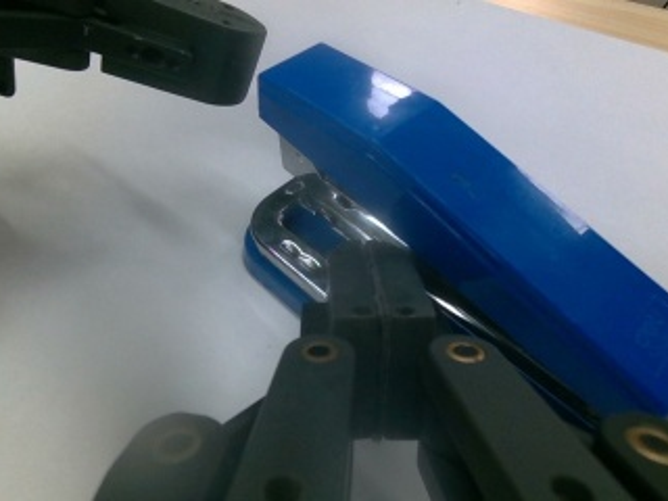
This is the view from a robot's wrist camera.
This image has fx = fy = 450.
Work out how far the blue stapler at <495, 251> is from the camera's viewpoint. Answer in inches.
3.5

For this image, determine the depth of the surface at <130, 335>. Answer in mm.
131

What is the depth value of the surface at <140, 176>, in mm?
177

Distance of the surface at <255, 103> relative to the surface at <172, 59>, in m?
0.092

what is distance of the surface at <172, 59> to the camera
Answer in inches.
4.5

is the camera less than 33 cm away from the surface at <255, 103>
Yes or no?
yes

